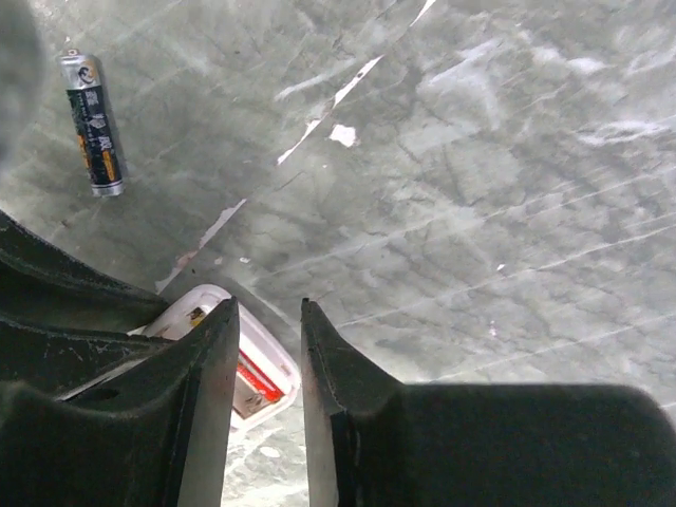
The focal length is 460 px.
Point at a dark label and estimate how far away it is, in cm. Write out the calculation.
Position in the image: (88, 99)
Endpoints: (84, 89), (104, 185)
Size in pixels = sqrt((104 - 84)^2 + (185 - 89)^2) = 98 px
True size: about 2.8 cm
Distance = focal length * true size / size in pixels = 460 * 2.8 / 98 = 13.1 cm
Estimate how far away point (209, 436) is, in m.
0.095
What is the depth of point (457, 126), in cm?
13.1
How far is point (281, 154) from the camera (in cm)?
14.1
